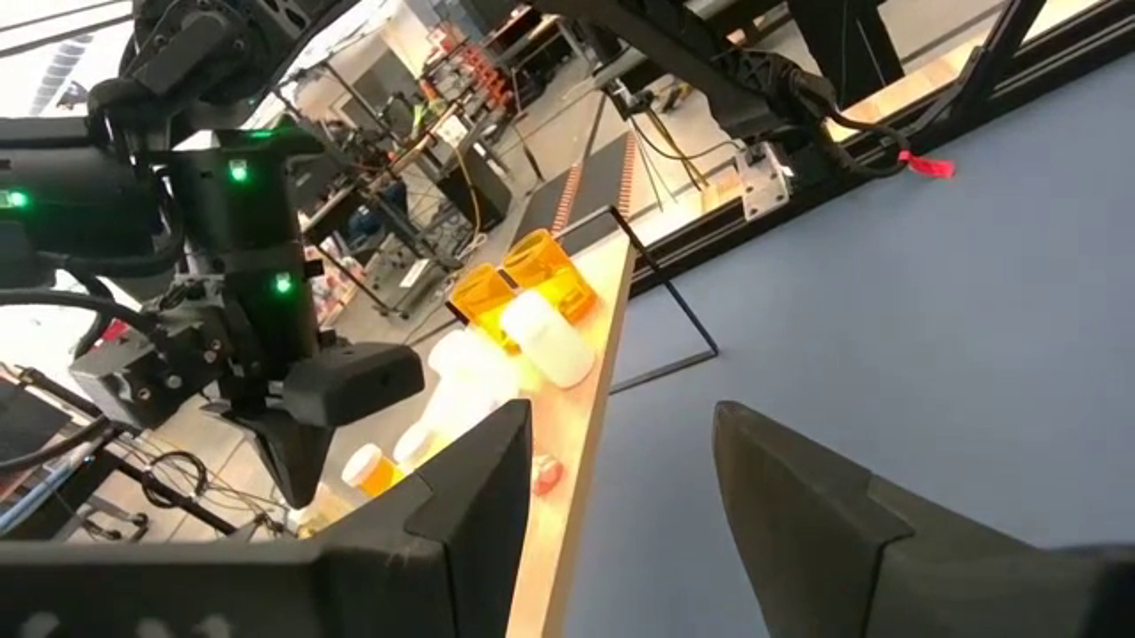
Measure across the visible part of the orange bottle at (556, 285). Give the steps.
Physical size ≈ 7.6 cm
Endpoints: (518, 241), (583, 317)
Size in pixels = √((583 − 518)² + (317 − 241)²) = 100 px
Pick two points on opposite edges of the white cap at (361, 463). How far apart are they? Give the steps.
Physical size ≈ 2.7 cm
Endpoints: (345, 482), (377, 446)
Size in pixels = √((377 − 345)² + (482 − 446)²) = 48 px
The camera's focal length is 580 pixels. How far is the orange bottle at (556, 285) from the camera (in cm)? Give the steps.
Depth = focal length × physical size ÷ size in pixels = 580 × 7.6 ÷ 100 = 44.1 cm
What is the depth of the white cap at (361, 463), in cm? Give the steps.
Depth = focal length × physical size ÷ size in pixels = 580 × 2.7 ÷ 48 = 32.6 cm
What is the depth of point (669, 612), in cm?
38.6
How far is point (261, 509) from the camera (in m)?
2.991
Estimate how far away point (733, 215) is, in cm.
65.8
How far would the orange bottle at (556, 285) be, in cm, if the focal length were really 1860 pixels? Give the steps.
Depth = focal length × physical size ÷ size in pixels = 1860 × 7.6 ÷ 100 = 141.4 cm
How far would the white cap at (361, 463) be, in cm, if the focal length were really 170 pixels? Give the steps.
Depth = focal length × physical size ÷ size in pixels = 170 × 2.7 ÷ 48 = 9.6 cm
